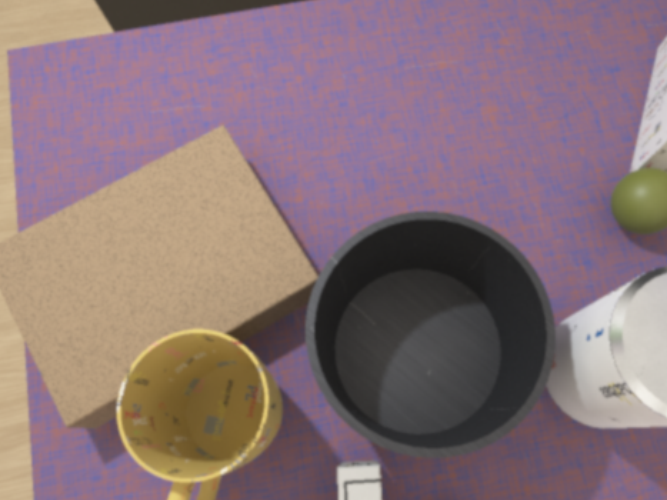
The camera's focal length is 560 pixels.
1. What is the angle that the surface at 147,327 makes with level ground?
0°
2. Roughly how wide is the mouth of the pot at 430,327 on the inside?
118 mm
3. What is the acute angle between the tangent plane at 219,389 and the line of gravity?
90°
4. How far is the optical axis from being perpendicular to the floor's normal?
71°
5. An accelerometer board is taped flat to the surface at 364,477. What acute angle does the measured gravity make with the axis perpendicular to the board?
0°
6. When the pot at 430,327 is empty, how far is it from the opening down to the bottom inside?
70 mm
